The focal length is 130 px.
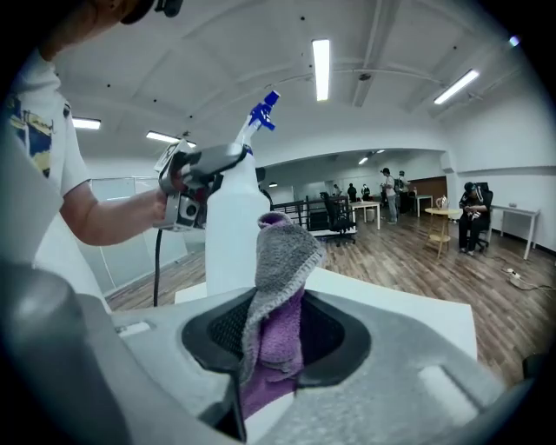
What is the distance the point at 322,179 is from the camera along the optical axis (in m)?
5.014

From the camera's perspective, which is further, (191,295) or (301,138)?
(301,138)

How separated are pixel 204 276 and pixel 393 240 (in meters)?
3.801

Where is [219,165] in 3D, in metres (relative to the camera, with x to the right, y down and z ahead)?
(-0.075, -0.072, 0.145)

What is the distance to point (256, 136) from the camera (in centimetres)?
320.2

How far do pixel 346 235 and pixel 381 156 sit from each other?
14.282 ft

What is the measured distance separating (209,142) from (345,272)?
189.67 inches

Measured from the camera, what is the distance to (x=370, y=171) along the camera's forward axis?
4.699 metres

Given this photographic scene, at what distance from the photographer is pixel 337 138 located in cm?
279.0

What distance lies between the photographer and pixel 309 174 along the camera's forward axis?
16.520 ft

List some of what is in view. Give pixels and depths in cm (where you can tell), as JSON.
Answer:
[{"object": "bottle", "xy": [232, 227], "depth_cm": 13.0}, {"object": "cloth", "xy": [279, 295]}]

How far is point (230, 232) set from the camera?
129 millimetres

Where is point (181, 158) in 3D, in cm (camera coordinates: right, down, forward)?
(-14.9, -9.8, 15.7)

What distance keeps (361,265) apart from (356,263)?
9.6 centimetres

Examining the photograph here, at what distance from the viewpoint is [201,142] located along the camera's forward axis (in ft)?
11.056

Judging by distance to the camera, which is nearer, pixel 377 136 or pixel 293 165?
pixel 377 136

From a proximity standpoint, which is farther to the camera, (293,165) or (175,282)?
(293,165)

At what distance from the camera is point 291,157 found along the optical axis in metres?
3.169
